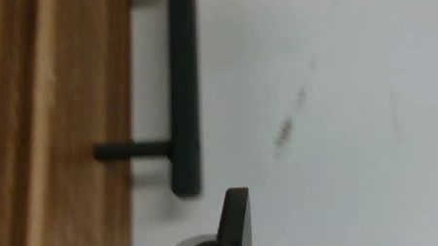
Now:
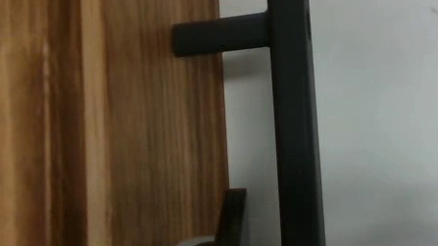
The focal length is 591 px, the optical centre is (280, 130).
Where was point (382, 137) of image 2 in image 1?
[244, 45]
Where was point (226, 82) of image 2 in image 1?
[134, 10]
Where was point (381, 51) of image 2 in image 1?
out of view
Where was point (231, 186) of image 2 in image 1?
[130, 79]
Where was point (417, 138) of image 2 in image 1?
[268, 46]
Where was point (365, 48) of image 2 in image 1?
out of view
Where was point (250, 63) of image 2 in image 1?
out of view
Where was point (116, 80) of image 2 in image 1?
out of view
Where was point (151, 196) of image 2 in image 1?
[77, 25]
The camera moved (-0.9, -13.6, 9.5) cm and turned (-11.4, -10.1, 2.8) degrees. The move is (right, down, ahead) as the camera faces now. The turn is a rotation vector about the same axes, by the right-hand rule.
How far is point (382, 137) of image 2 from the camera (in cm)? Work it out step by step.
In image 1: (244, 45)
Lens distortion: small
With the camera's turn undone = (244, 45) rotated by (11.4, 10.1, -2.8) degrees = (342, -82)
Parallax in y = -82 − 137 = -219 px
Pixels from centre = -82 − 130 = -212 px
Depth = (focal length × move down − pixels from centre × move ahead) / parallax = (591 × (-13.6) − (-212) × 9.5) / (-219) = (-8037.6 − (-2014)) / (-219) = -6023.6 / (-219) = 27.5 cm
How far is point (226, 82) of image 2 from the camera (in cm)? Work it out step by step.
In image 1: (134, 10)
Lens distortion: small
With the camera's turn undone = (134, 10) rotated by (11.4, 10.1, -2.8) degrees = (227, -109)
Parallax in y = -109 − 82 = -191 px
Pixels from centre = -109 − 130 = -239 px
Depth = (focal length × move down − pixels from centre × move ahead) / parallax = (591 × (-13.6) − (-239) × 9.5) / (-191) = (-8037.6 − (-2270.5)) / (-191) = -5767.1 / (-191) = 30.2 cm
